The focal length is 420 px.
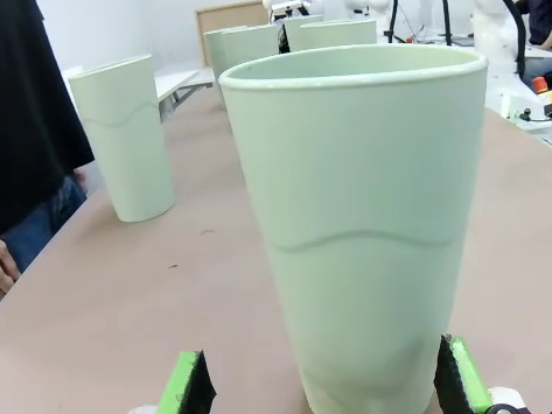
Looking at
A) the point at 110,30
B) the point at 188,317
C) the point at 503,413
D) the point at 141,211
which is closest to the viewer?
the point at 503,413

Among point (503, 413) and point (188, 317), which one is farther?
point (188, 317)

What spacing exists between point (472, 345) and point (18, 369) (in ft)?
0.98

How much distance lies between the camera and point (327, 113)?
0.321ft

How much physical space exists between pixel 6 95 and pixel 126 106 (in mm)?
350

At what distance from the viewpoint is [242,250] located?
34.4cm

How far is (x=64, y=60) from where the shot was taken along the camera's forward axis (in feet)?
6.35

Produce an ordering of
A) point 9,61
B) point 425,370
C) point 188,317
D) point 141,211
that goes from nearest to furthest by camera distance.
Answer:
point 425,370
point 188,317
point 141,211
point 9,61

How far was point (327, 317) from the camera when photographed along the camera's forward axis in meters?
0.14

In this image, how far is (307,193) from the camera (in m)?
0.11

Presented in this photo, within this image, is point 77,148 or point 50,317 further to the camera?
point 77,148

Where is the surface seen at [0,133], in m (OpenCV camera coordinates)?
(-0.430, -0.123, 0.558)

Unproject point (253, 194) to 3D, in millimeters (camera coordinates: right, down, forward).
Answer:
(-7, -4, 131)

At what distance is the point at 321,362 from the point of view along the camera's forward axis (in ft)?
0.49

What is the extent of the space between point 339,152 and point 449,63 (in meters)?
0.07

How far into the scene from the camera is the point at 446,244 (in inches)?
4.86

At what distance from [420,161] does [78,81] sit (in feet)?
1.15

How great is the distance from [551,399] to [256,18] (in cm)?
247.2

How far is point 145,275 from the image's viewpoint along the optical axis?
332 mm

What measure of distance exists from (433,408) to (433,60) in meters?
0.16

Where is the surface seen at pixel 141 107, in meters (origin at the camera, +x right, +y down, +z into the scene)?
(-0.129, -0.096, 0.386)

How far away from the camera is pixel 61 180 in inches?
26.88

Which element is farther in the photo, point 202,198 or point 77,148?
point 77,148
